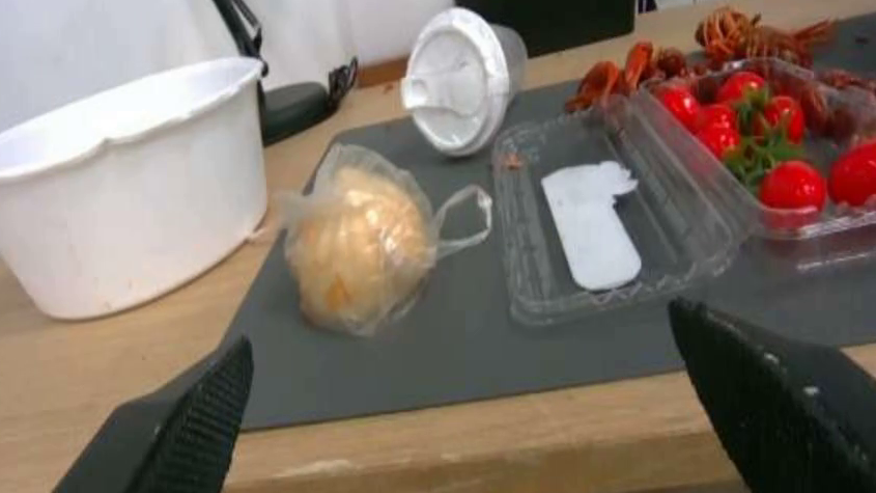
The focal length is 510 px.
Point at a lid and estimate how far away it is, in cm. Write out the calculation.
Pixel: (455, 84)
Edge pixels: (407, 65), (507, 98)
Size in pixels = sqrt((507 - 407)^2 + (98 - 65)^2) = 105 px
True size: about 8.7 cm
Distance from the camera = focal length * true size / size in pixels = 510 * 8.7 / 105 = 42.3 cm
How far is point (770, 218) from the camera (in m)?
0.220
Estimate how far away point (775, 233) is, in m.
0.220
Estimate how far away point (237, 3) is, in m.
0.659
